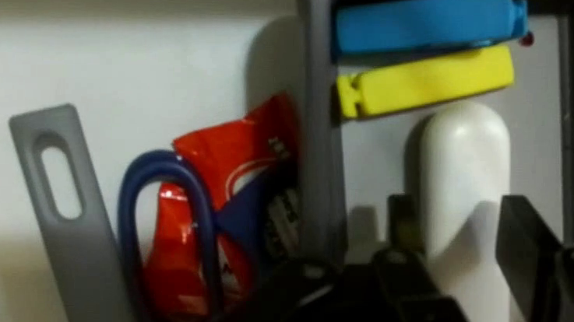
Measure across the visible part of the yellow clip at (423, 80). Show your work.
Real size ≈ 1.5 cm
Edge pixels: (420, 60), (429, 106)
Size in the image = √((429 - 420)² + (106 - 60)²) = 47 px
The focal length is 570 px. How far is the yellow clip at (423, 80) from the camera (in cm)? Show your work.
Depth = focal length · real size / size in the image = 570 · 1.5 / 47 = 18.2 cm
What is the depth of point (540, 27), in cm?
20.2
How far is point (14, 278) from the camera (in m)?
0.19
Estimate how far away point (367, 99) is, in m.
0.18
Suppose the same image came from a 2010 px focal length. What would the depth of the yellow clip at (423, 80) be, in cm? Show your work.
Depth = focal length · real size / size in the image = 2010 · 1.5 / 47 = 64.1 cm
